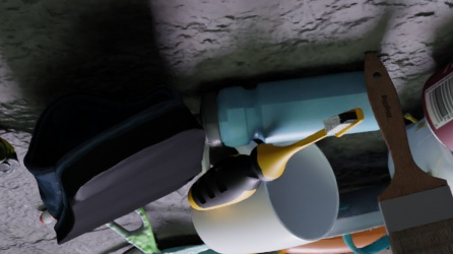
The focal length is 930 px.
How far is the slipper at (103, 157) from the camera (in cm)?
59.9
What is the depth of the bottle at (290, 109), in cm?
61.3
